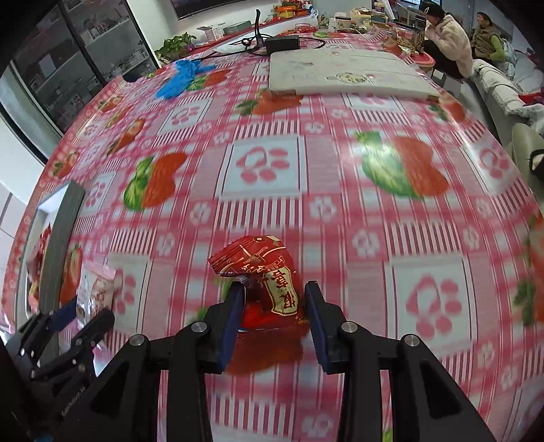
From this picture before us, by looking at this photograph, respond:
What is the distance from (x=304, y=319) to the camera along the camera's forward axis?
0.101 m

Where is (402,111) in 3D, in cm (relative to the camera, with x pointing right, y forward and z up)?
(15.2, 19.0, 13.2)

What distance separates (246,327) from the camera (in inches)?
3.82

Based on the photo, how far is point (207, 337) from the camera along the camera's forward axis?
6.8 centimetres

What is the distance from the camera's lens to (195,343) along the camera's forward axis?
63 mm

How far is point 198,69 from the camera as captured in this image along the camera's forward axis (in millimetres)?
344

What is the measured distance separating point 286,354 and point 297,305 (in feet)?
0.132

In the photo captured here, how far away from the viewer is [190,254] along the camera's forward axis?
0.151 m

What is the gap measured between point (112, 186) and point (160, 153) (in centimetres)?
8.5

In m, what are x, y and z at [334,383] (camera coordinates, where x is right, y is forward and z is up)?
(0.037, 0.093, -0.096)

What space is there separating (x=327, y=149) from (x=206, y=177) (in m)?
0.111

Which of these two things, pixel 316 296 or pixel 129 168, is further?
pixel 129 168

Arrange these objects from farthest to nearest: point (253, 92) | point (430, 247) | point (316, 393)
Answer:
point (253, 92) > point (430, 247) > point (316, 393)

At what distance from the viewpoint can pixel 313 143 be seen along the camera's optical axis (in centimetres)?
18.0

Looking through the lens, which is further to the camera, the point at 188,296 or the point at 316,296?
the point at 188,296

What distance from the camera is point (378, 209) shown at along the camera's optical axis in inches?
5.52

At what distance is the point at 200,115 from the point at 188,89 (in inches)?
5.23

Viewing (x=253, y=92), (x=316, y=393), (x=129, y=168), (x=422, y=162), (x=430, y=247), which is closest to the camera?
(x=316, y=393)

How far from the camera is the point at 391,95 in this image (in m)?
0.207

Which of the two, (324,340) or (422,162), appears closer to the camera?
(324,340)

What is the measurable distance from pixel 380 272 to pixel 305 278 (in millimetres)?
50

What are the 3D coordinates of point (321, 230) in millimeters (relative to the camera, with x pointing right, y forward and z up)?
(34, 141, -7)

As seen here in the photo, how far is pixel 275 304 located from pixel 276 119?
0.607 ft
